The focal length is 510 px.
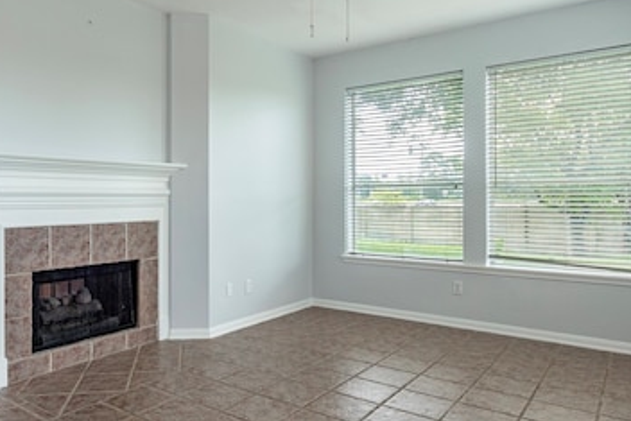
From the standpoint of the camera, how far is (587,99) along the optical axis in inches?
175

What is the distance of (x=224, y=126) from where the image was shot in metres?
4.38

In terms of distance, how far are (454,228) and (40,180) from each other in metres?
3.62

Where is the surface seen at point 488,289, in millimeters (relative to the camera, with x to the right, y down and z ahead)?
(1474, 694, 4805)

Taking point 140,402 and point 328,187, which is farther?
point 328,187

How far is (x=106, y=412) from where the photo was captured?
2654mm

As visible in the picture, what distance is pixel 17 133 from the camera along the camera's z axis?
3.02 metres

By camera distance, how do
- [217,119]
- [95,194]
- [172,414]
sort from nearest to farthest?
[172,414], [95,194], [217,119]

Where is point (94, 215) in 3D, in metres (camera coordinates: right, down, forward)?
(-1.64, 0.04, 3.54)

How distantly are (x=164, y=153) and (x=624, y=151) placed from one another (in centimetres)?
360

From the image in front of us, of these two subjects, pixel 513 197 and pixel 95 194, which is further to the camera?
pixel 513 197

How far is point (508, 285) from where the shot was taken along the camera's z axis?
4.73 metres

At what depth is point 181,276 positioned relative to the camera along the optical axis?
4.16 m

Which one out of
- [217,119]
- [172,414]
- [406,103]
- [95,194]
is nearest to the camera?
[172,414]

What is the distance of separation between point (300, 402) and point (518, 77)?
3.35 meters

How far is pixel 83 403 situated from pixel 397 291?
10.7 feet

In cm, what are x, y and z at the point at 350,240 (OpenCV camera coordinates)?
(33, 32, 555)

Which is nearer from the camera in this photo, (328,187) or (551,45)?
(551,45)

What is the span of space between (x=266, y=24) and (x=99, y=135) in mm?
1826

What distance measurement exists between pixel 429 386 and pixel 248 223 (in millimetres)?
2108

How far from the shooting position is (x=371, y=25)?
15.3 feet

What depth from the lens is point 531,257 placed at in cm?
470

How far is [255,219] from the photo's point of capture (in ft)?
15.7
